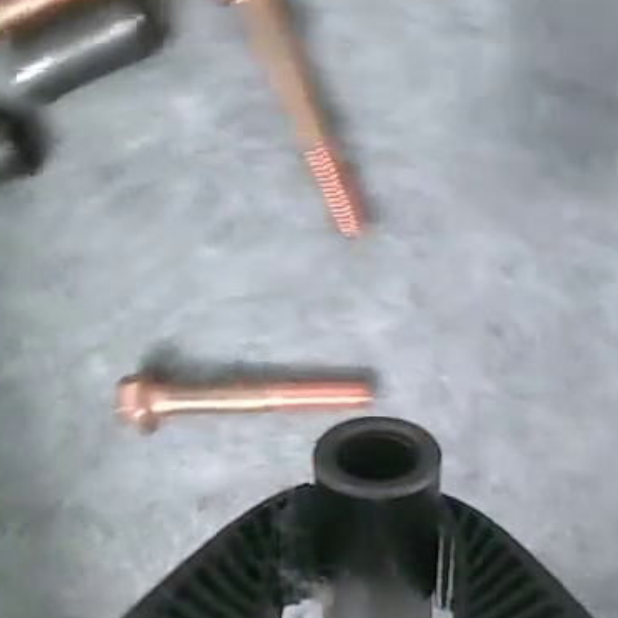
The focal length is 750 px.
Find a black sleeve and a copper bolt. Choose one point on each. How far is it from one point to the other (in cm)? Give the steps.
Black sleeve: at (373, 465), depth ~ 11.0 cm
Copper bolt: at (245, 395), depth ~ 22.7 cm
Offset across the image ~ 4.7 cm
Depth offset = 22.7 - 11.0 = 11.7 cm
Straight-line distance = sqrt(offset across the image**2 + depth offset**2) = sqrt(4.7**2 + 11.7**2) = 12.6 cm
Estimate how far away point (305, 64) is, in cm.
20.2
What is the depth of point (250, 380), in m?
0.230
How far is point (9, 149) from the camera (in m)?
0.197
